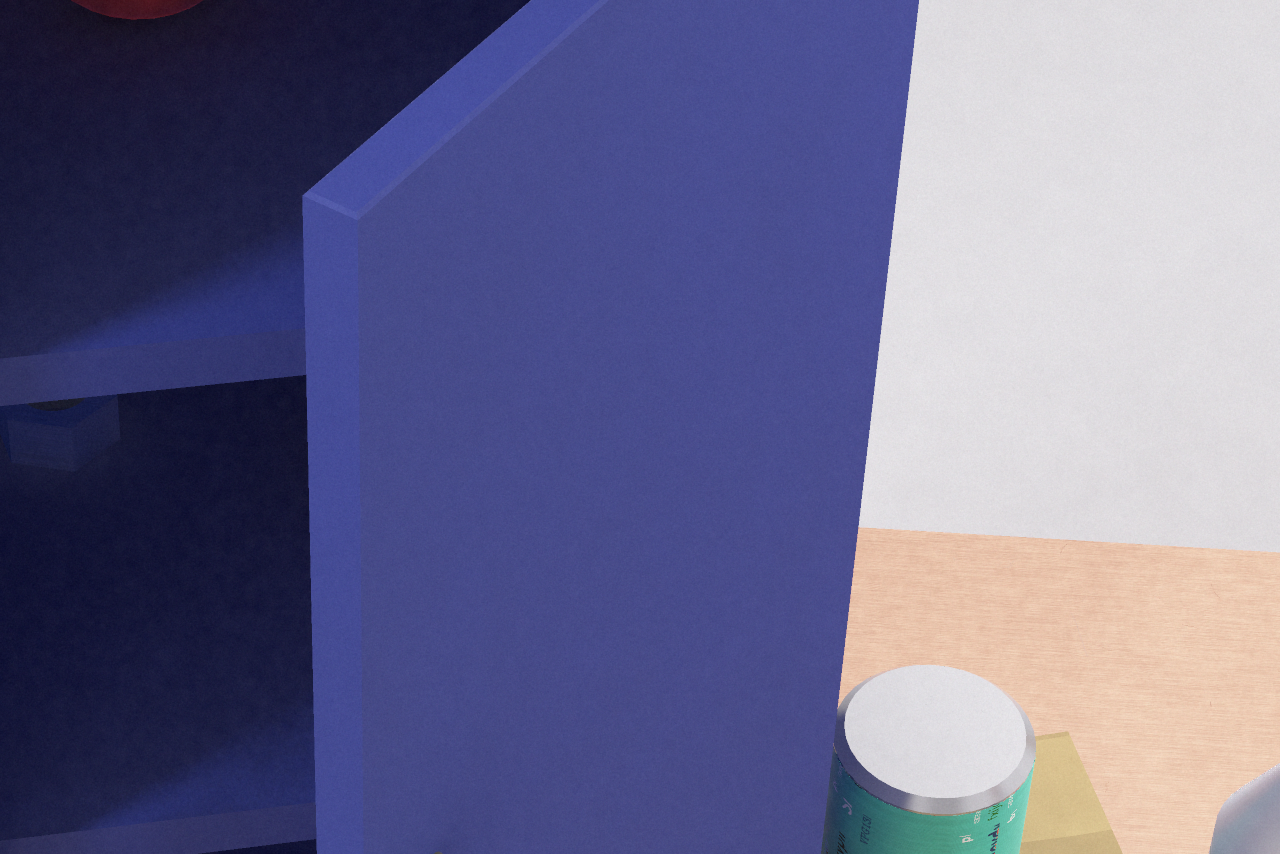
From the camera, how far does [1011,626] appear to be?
1.54m

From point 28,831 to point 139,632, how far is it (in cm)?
9.1

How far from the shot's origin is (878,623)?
1535 mm

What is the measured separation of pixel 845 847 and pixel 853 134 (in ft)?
1.43

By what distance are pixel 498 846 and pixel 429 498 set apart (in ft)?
0.50

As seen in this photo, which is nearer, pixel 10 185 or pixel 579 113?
pixel 579 113

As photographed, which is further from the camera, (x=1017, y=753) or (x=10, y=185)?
(x=1017, y=753)

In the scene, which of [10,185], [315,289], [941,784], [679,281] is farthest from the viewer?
[941,784]

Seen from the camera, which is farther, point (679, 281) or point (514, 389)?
point (679, 281)

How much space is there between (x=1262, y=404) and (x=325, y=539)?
1.95 meters

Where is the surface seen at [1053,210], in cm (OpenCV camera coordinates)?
(32.0, -16.8, 286.7)

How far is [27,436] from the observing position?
49.64 inches

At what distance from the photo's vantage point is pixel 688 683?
3.406 feet

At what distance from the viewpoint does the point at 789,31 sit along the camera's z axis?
91.5cm

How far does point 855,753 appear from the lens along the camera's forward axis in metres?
1.33

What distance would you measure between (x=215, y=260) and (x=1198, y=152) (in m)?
1.97

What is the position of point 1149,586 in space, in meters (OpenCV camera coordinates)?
(0.215, 0.067, 1.558)

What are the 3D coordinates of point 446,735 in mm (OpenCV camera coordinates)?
(-47, 75, 904)

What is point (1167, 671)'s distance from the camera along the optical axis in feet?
4.99

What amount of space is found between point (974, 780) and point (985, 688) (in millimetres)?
46

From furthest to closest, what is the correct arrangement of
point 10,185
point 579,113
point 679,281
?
point 10,185 → point 679,281 → point 579,113

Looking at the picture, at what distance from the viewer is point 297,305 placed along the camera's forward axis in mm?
1038

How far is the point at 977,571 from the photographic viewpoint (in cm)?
156.1
